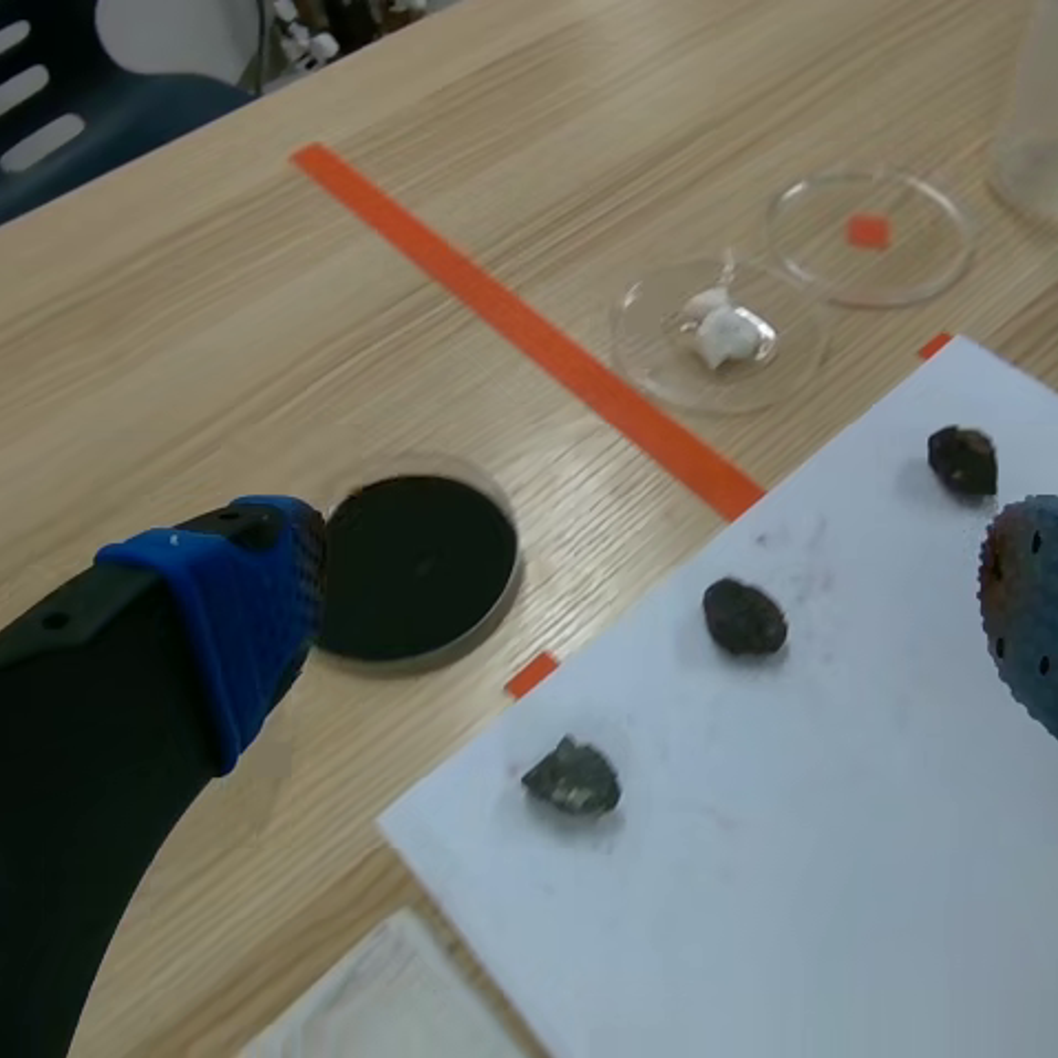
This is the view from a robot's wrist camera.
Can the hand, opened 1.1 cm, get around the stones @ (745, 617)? nope
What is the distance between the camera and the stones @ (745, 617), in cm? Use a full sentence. The stones @ (745, 617) is at a depth of 28.0 cm.
